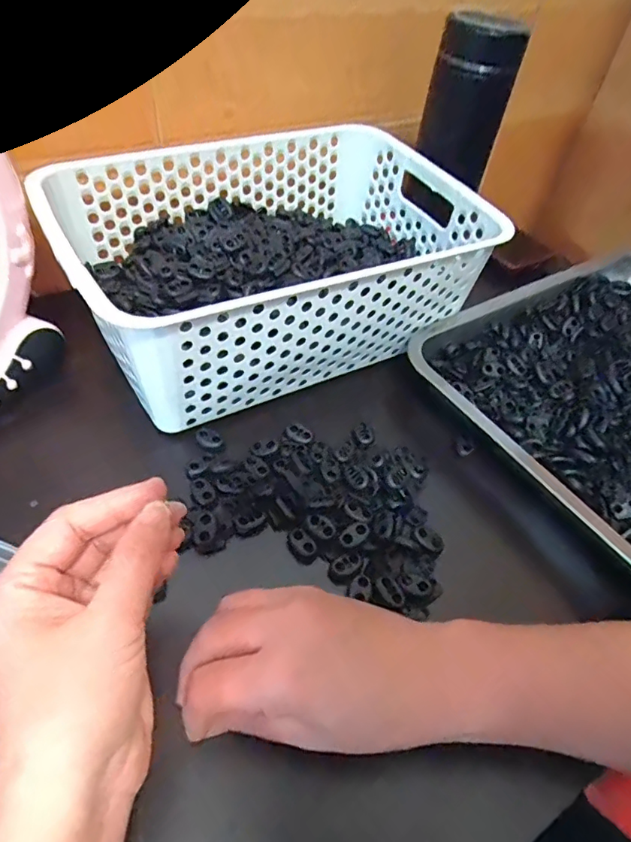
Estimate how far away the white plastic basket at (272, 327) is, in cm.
42.2
